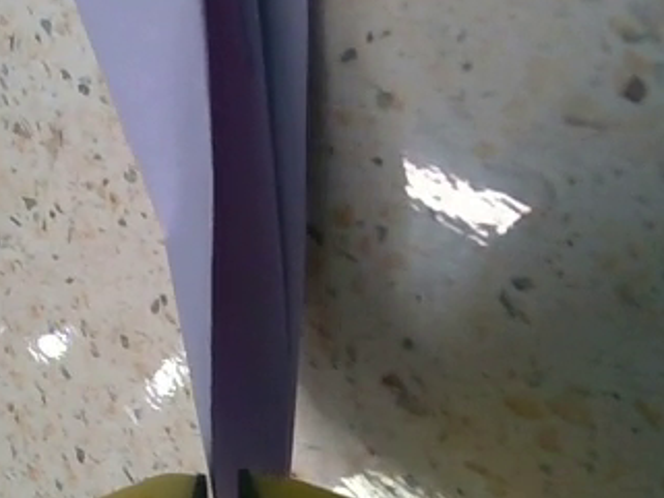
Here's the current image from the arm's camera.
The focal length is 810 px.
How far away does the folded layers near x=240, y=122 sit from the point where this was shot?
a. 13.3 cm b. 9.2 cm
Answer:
b. 9.2 cm
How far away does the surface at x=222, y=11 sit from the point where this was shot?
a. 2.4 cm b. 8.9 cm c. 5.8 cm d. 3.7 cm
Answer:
b. 8.9 cm
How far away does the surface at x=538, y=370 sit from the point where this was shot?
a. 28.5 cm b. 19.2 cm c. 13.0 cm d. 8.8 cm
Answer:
d. 8.8 cm
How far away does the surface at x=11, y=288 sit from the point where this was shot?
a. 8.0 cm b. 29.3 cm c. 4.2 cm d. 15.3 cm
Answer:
d. 15.3 cm
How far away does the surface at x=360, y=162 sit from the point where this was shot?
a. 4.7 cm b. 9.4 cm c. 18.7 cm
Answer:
b. 9.4 cm
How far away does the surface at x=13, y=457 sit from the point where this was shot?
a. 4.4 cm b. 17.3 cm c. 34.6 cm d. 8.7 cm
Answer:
b. 17.3 cm
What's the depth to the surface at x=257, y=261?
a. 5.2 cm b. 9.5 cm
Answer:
b. 9.5 cm
